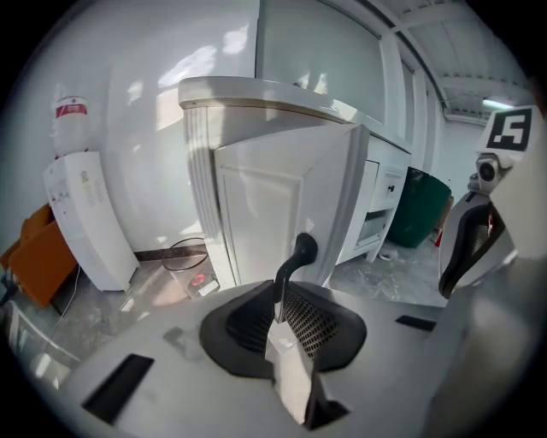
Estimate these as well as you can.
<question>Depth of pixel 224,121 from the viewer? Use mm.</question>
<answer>223 mm.</answer>
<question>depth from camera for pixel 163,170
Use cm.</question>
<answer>About 56.3 cm from the camera.</answer>
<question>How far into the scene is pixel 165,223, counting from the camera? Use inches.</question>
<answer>It's roughly 26.9 in from the lens.</answer>
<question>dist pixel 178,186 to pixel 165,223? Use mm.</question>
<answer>272 mm or so.</answer>
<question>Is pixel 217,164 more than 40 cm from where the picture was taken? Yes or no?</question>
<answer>no</answer>
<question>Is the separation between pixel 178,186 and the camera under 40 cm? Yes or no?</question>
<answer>no</answer>
